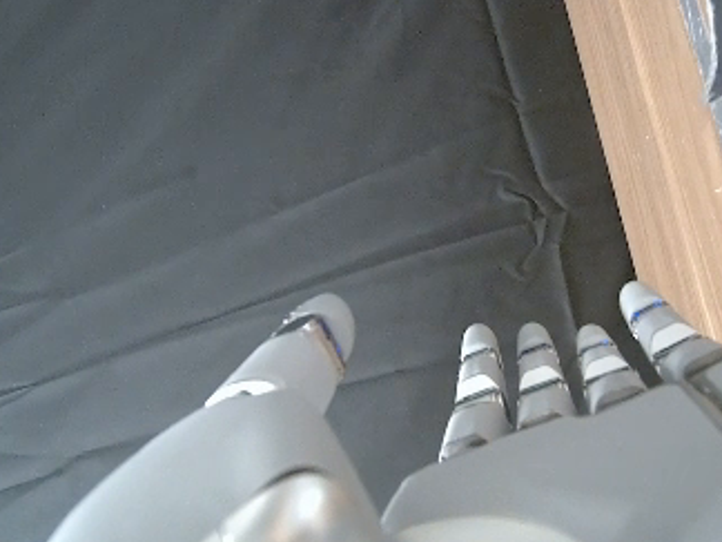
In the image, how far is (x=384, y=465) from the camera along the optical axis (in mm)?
487

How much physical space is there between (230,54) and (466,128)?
30.5 centimetres

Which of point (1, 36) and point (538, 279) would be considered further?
point (1, 36)

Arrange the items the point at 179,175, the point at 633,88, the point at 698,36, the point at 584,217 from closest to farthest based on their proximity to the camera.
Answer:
the point at 698,36 < the point at 633,88 < the point at 584,217 < the point at 179,175

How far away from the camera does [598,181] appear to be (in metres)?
0.475

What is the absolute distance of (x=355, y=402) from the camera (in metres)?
0.508

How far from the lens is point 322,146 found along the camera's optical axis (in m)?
0.580

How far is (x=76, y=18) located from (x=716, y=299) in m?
0.812

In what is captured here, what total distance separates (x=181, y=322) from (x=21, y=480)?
0.775 feet

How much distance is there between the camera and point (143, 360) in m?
0.606

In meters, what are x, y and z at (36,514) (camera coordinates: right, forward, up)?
(-0.335, 0.614, -0.241)

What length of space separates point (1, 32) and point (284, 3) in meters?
0.408

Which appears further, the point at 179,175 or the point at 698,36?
the point at 179,175

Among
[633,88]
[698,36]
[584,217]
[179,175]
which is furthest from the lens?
[179,175]

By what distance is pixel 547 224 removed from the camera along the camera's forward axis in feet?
1.573

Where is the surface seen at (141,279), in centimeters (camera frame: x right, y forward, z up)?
(-23.6, 63.1, -1.1)

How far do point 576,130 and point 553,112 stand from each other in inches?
1.17

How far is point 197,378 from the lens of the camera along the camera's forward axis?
57.7 cm

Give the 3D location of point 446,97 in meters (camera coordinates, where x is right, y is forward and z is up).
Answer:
(0.097, 0.538, 0.173)

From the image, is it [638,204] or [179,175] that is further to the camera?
[179,175]

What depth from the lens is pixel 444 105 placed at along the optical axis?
21.14 inches

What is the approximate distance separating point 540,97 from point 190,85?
416mm

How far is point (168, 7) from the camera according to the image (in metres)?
0.703
